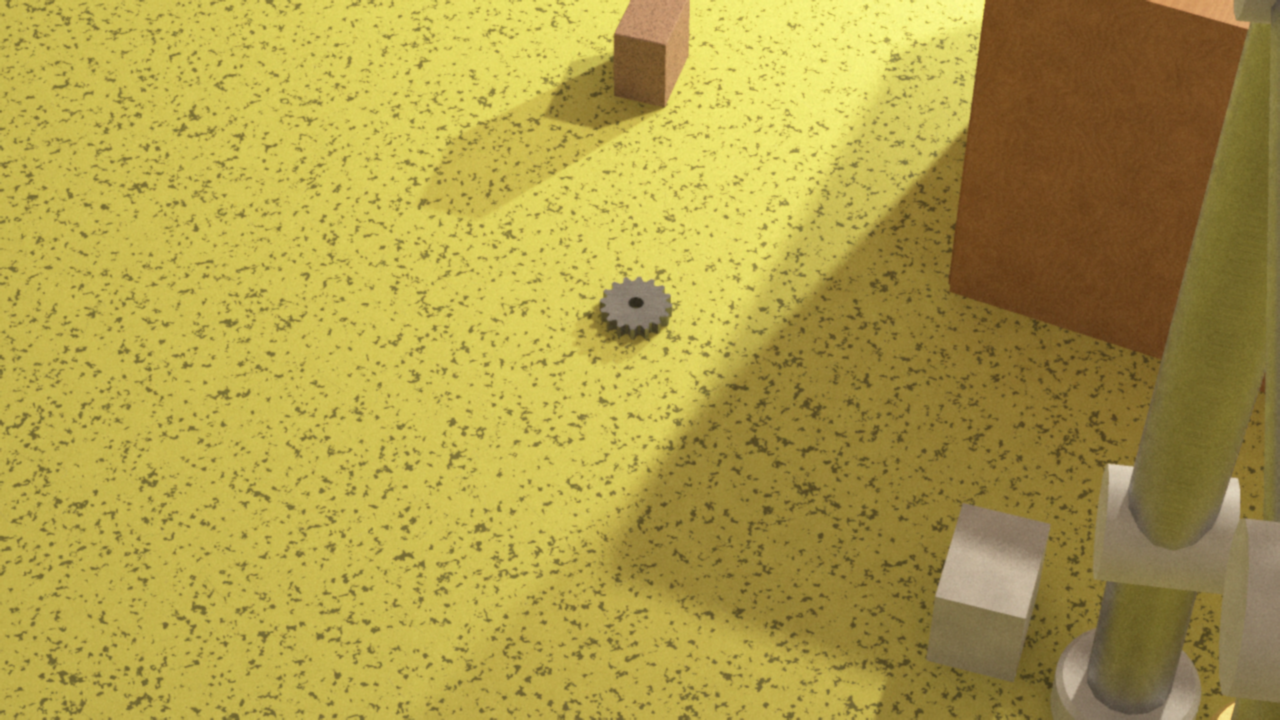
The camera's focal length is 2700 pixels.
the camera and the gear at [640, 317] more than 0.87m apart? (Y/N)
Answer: Y
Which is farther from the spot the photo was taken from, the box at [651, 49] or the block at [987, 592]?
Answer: box
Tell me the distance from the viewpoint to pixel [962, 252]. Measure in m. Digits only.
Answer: 1.90
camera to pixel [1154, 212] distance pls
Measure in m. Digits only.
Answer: 1.79
